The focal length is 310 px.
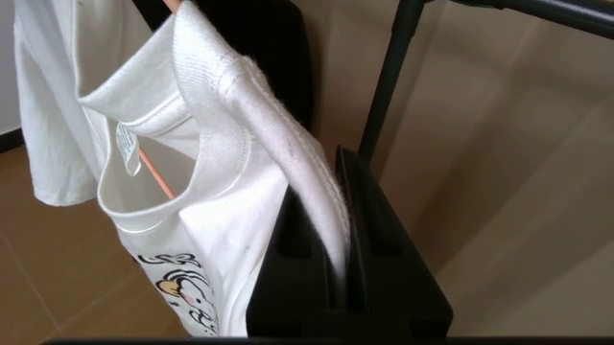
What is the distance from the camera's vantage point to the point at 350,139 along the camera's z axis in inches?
32.77
